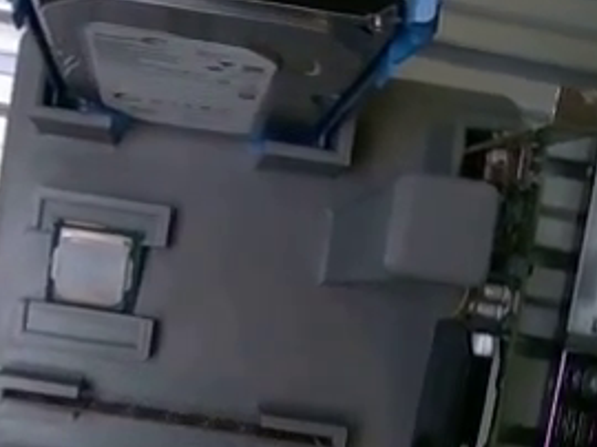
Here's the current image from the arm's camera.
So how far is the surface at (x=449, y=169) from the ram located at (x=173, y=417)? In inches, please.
Approx. 5.9 in.
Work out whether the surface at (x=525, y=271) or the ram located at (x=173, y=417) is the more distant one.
The ram located at (x=173, y=417).
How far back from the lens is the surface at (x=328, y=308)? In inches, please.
Approx. 14.8 in.
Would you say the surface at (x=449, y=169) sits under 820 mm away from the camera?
Yes.
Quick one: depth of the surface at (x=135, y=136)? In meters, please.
Approx. 0.367 m.
